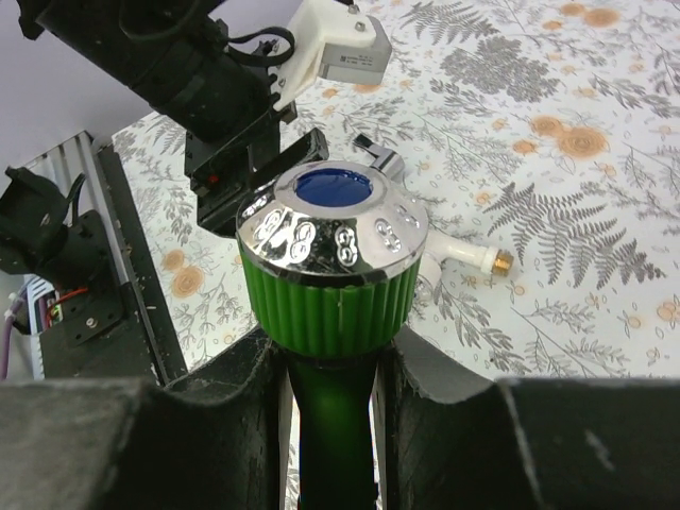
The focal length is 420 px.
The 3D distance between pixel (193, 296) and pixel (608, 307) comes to 0.40 meters.
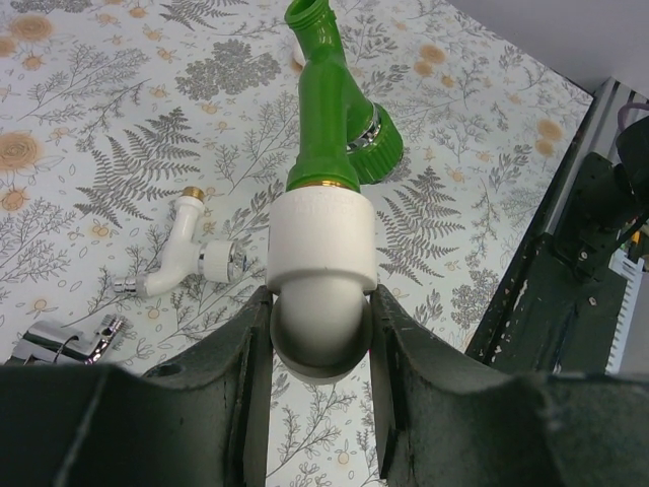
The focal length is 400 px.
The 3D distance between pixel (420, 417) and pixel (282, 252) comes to 0.07 meters.
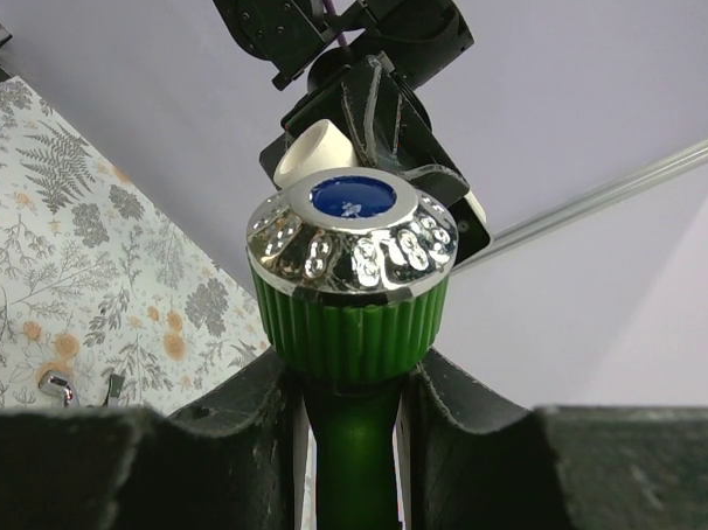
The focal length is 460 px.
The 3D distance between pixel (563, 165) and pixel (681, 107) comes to 0.20 meters.
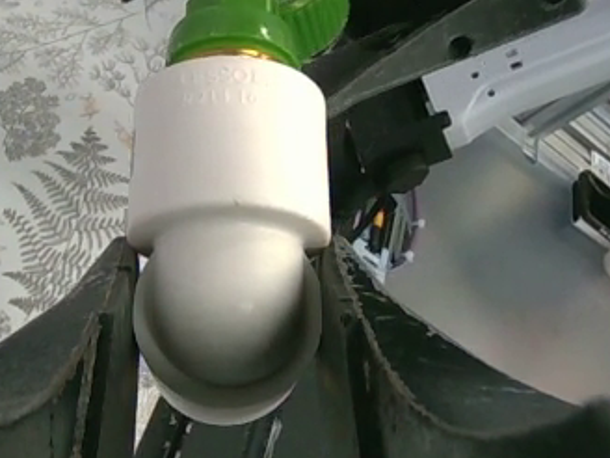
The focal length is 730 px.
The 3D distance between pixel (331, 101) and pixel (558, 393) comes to 0.61 meters.
